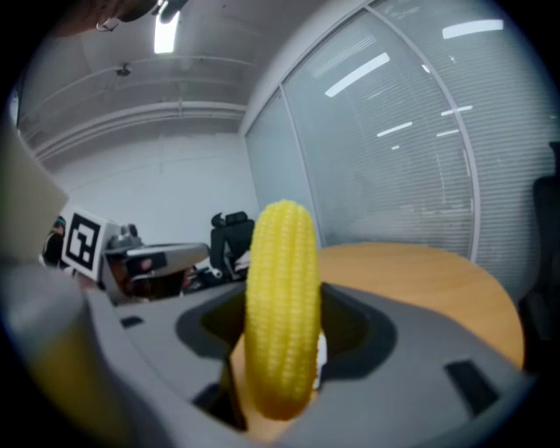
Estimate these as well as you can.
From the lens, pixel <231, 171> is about 195.0 centimetres away.
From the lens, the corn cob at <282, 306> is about 8.6 centimetres away.
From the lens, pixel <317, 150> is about 94.8 centimetres away.
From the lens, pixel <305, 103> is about 88.0 centimetres away.
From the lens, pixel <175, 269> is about 12.5 centimetres away.
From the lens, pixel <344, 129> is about 72.3 centimetres away.
